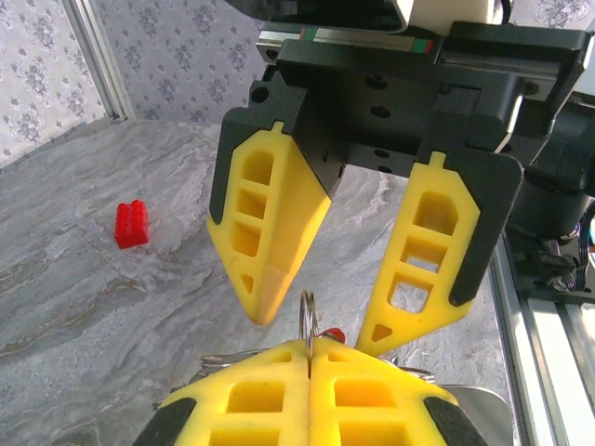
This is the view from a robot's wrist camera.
**What's the depth of the point at 279,212 in this frame?
Options: 11.6 cm | 50.8 cm | 24.2 cm**
11.6 cm

**Depth check: is the point at 243,196 in front of the point at 424,366 from the camera's point of view?
Options: No | Yes**
Yes

**Can you tell how far the point at 554,186 is from the camera?
Options: 32.8 cm | 17.5 cm**
32.8 cm

**In this photo, does the point at 147,366 lie less than 73 cm from the point the shot was taken from?
Options: Yes | No**
Yes

**What distance separates the point at 359,233 from the camera?
Options: 60.3 cm | 27.5 cm | 18.6 cm | 40.7 cm**
40.7 cm

**Distance of the point at 189,85 from the lens?
Options: 47.6 cm | 74.8 cm**
74.8 cm

